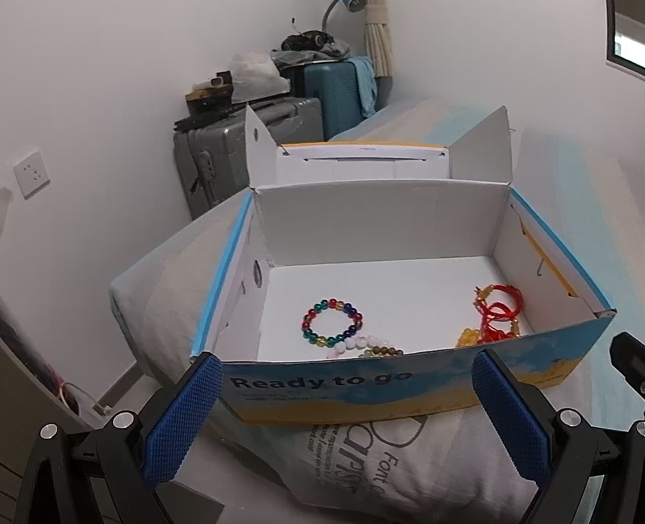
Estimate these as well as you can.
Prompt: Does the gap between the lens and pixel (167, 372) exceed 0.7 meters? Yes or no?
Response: no

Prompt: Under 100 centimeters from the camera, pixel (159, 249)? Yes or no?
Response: yes

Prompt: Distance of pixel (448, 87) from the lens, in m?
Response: 1.11 meters

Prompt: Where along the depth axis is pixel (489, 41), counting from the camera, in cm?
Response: 89 centimeters

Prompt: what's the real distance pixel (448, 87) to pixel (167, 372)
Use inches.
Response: 55 inches

